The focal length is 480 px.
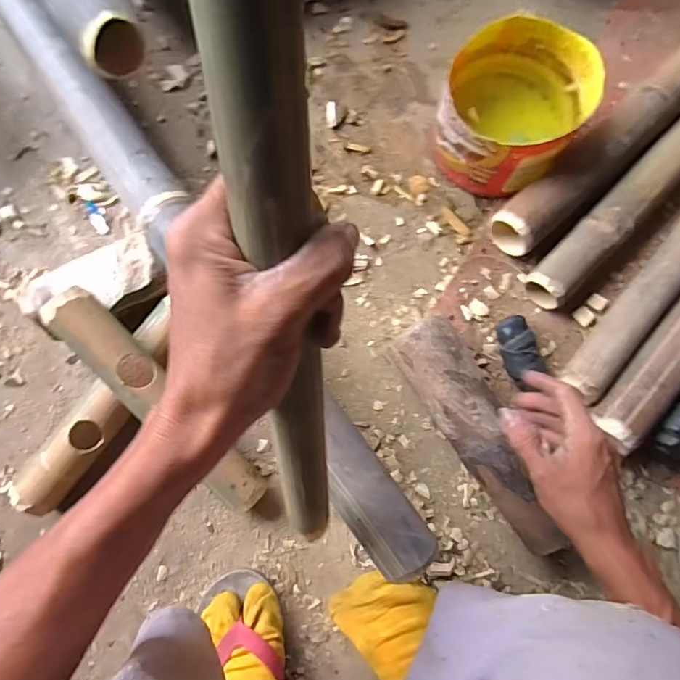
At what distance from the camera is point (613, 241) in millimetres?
533

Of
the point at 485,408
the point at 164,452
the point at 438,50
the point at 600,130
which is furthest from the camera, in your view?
the point at 438,50

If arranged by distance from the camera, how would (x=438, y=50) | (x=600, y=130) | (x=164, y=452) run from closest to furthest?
(x=164, y=452) < (x=600, y=130) < (x=438, y=50)

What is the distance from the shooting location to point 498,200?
0.581 meters

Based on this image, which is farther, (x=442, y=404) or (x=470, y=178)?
(x=470, y=178)

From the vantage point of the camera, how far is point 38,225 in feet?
1.797

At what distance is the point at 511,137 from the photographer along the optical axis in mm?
574

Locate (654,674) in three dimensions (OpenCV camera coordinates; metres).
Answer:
(0.095, 0.102, 0.143)

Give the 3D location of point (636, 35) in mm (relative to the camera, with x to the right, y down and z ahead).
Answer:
(359, -366, 639)

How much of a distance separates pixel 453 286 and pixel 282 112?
438mm

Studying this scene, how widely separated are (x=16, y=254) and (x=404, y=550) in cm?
52.1

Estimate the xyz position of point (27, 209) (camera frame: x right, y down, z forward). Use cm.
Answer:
(-36.0, -14.8, 54.9)

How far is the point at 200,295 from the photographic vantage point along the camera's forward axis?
0.594 ft

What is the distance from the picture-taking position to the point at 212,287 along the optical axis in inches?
7.10

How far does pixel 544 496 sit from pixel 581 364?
19.7 centimetres

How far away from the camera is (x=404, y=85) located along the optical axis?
61.7 centimetres

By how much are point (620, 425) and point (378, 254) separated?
0.310 metres

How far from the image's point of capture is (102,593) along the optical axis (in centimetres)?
19.1

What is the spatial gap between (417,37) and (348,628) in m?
0.684

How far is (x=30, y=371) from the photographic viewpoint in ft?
1.696

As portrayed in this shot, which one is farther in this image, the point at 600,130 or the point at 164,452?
the point at 600,130

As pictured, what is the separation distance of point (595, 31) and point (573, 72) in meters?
0.153

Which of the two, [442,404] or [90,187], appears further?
[90,187]
